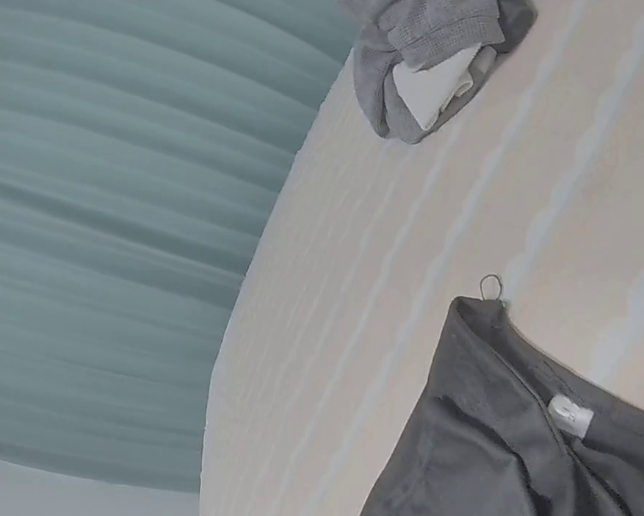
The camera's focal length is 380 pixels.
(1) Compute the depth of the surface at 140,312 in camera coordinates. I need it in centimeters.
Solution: 179.5 cm
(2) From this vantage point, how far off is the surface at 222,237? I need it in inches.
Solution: 67.4 in
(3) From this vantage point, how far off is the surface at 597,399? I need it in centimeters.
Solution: 11.9 cm
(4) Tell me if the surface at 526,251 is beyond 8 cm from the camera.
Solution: yes
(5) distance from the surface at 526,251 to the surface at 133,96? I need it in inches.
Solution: 63.9 in
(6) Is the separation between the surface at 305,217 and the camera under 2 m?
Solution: yes
